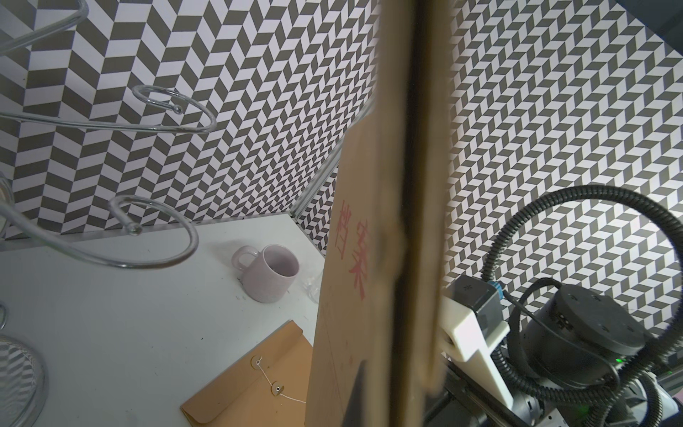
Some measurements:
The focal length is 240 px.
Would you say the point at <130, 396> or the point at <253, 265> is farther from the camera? The point at <253, 265>.
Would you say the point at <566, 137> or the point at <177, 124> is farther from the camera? The point at <566, 137>.
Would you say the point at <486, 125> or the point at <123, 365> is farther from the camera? The point at <486, 125>.
